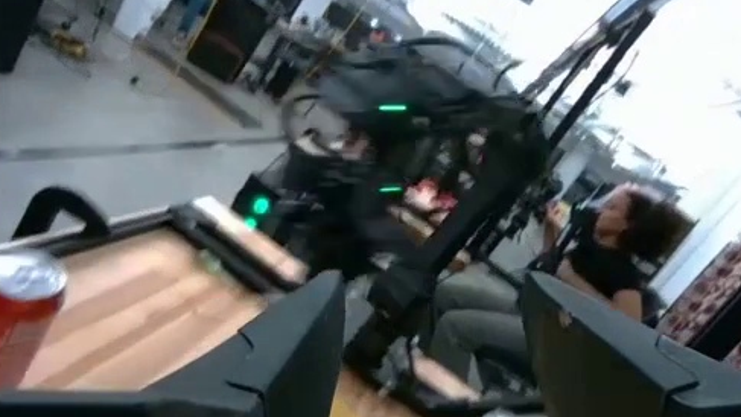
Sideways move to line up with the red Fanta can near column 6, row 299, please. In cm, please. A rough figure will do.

28cm left

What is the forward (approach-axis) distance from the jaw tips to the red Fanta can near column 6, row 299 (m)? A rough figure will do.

roughly 0.20m

